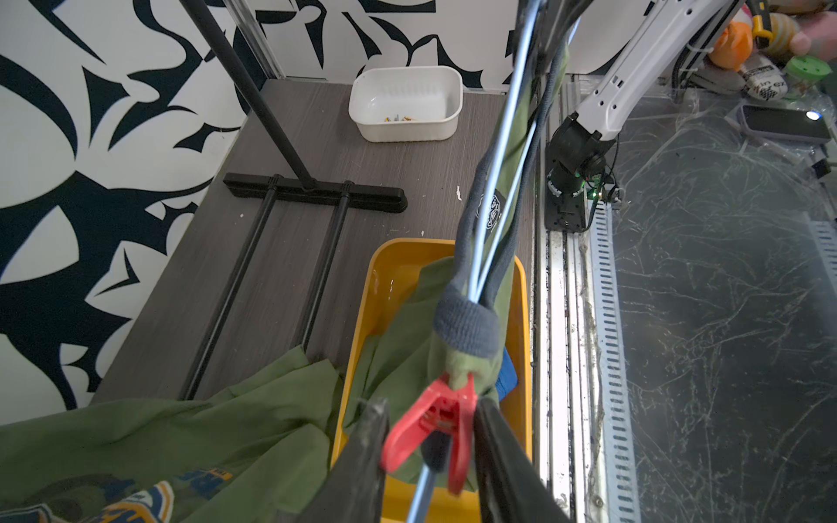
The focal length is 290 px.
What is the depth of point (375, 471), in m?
0.074
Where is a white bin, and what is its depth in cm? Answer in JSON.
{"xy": [420, 93], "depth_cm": 71.3}
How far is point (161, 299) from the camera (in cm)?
55.1
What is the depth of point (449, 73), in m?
0.672
